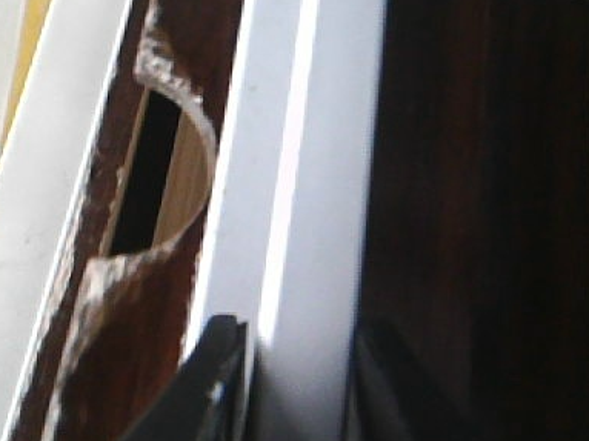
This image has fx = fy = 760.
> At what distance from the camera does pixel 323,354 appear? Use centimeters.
Measured from the camera, pixel 323,354 is 10.4 cm away.
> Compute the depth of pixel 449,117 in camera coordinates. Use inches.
Pixel 449,117 lies at roughly 6.1 in from the camera.
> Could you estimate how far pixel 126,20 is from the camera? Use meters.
Pixel 126,20 appears at a camera distance of 0.279 m.
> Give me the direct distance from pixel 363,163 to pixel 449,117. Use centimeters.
distance from pixel 363,163 to pixel 449,117 is roughly 4.8 cm
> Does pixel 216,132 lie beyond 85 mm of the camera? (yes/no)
yes
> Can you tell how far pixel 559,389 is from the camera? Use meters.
The depth of pixel 559,389 is 0.278 m.
